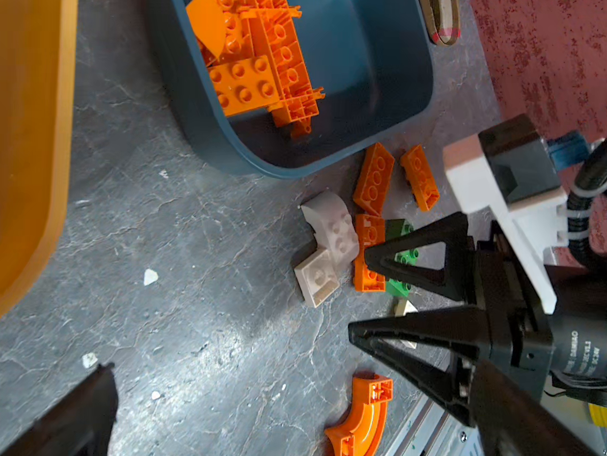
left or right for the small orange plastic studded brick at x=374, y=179 Hmm, right.
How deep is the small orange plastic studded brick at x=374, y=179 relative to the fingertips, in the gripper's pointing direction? It's 25.1 cm.
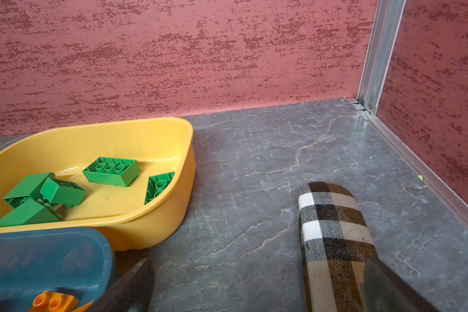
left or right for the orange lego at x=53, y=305 Hmm, left.
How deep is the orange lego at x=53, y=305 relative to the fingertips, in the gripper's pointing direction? It's 4.2 cm.
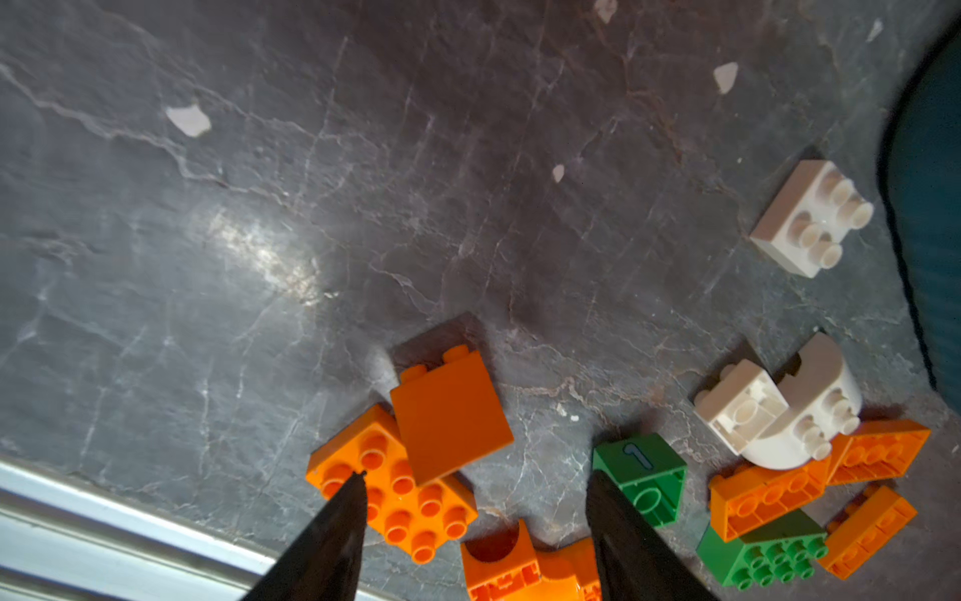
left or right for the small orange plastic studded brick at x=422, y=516 Hmm, left.
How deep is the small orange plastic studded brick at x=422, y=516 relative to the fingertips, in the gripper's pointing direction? It's 1.7 cm.
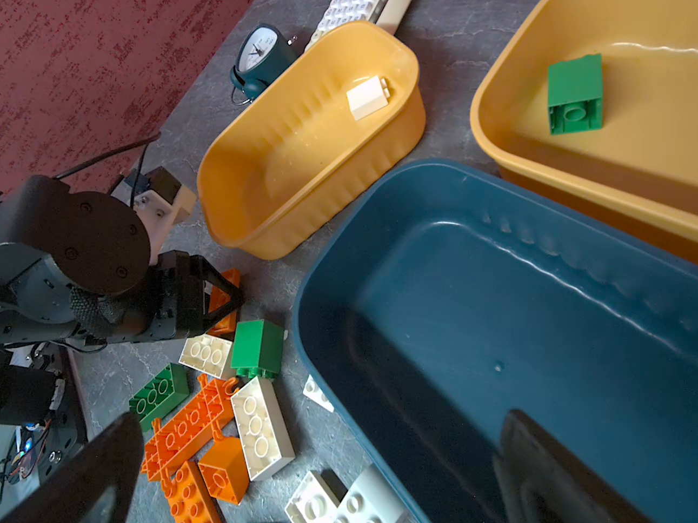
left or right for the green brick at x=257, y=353 Hmm, left.
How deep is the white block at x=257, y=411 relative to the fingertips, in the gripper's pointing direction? It's 14.3 cm.
